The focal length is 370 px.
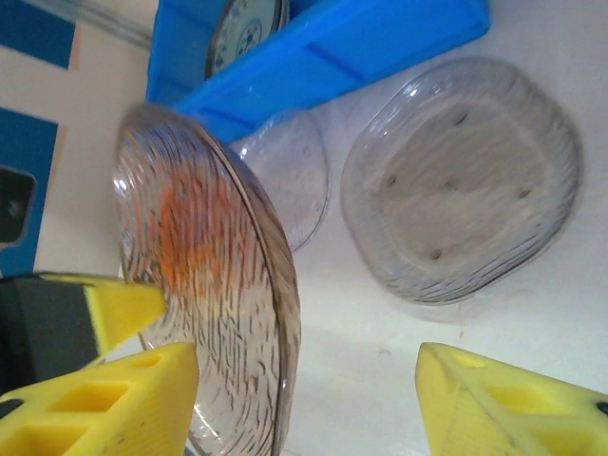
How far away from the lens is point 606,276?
0.582 ft

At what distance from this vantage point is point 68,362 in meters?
0.18

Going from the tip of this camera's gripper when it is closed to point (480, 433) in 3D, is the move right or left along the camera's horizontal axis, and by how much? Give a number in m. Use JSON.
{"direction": "right", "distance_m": 0.029}

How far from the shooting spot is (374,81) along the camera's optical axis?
30.3 centimetres

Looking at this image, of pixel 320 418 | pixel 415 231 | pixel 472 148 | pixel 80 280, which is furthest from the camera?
pixel 320 418

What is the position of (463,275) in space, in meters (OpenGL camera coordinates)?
(0.099, -0.029, -0.228)

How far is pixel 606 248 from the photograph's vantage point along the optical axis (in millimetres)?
179

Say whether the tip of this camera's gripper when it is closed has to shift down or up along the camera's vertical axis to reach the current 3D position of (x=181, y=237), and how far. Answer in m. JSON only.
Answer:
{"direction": "up", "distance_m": 0.029}

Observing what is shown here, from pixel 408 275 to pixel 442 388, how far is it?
18.4 cm

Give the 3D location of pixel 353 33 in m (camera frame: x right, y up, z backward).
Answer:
(0.033, 0.125, -0.238)

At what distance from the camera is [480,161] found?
231 mm

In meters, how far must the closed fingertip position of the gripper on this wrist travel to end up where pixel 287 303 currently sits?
0.02

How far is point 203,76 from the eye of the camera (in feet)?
1.54

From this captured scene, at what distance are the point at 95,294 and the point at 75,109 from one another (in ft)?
2.28

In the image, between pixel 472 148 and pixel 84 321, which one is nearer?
pixel 84 321

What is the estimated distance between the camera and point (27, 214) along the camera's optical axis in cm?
21.8

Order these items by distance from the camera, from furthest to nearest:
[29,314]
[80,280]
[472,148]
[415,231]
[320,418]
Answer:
1. [320,418]
2. [415,231]
3. [472,148]
4. [80,280]
5. [29,314]

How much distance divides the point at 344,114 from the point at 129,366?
0.945 feet

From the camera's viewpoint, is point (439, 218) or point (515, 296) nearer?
point (515, 296)

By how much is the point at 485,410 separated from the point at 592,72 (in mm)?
212

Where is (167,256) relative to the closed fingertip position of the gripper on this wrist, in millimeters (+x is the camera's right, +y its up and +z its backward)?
(-70, 19, -96)

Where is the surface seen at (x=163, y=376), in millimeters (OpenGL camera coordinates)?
(-28, -30, -74)

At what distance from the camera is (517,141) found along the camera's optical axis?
0.22 meters

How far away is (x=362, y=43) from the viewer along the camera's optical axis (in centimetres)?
25.0

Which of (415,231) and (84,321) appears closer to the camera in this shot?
(84,321)

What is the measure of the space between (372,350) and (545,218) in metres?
0.14

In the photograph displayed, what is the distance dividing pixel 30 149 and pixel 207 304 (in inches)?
27.68
